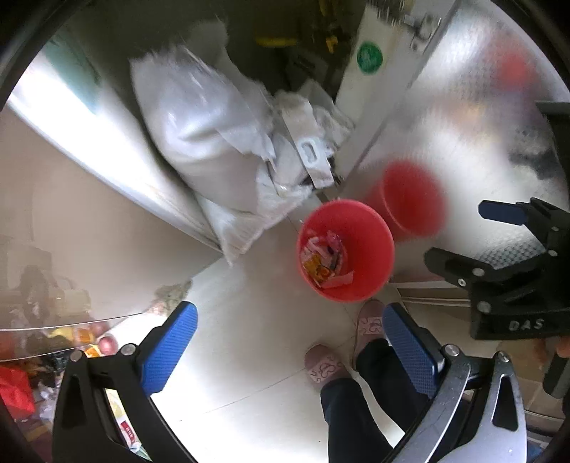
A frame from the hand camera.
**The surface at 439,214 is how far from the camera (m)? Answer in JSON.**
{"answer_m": 0.303}

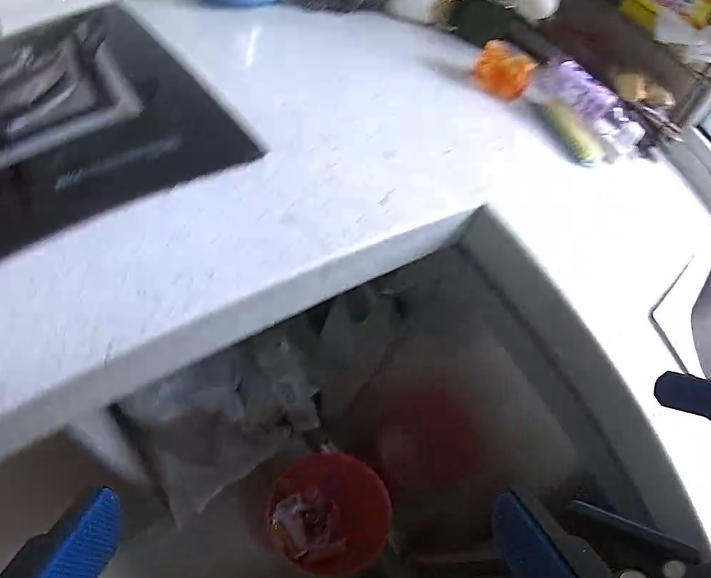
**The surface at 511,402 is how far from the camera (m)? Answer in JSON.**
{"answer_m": 0.386}

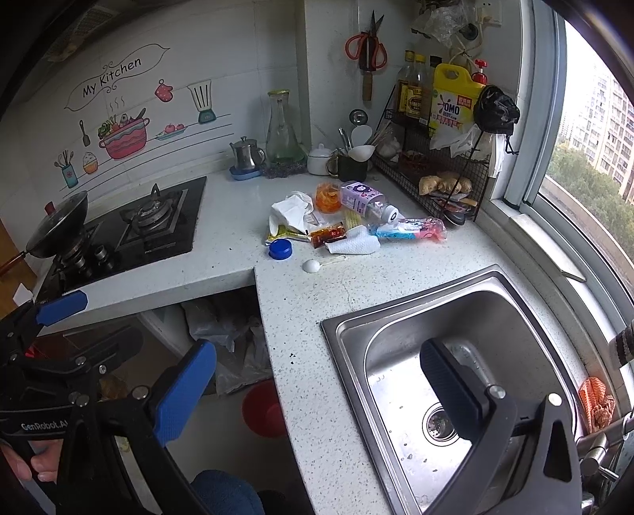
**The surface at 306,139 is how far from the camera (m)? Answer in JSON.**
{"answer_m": 0.752}

